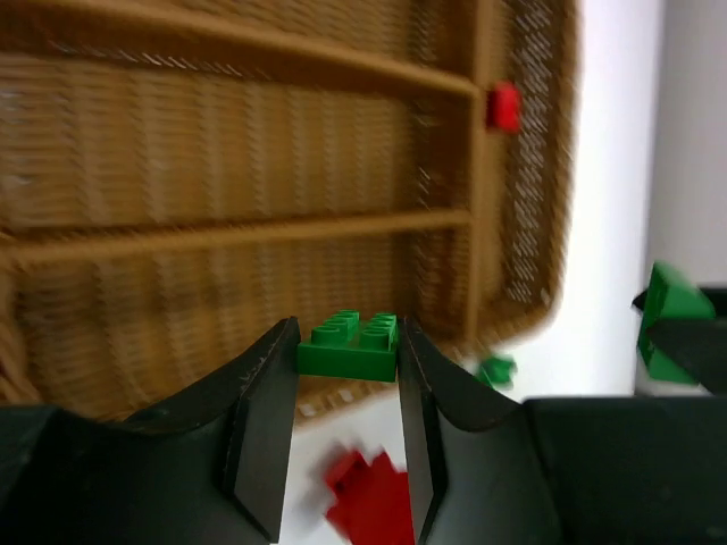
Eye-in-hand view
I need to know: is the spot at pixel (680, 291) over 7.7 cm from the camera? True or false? true
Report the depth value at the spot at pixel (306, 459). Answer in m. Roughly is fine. 0.32
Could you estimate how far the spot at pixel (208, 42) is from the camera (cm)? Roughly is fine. 19
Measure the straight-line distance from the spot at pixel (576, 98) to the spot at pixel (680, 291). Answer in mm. 235
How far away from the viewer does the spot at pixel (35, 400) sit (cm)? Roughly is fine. 18
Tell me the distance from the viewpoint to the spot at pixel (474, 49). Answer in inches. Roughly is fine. 11
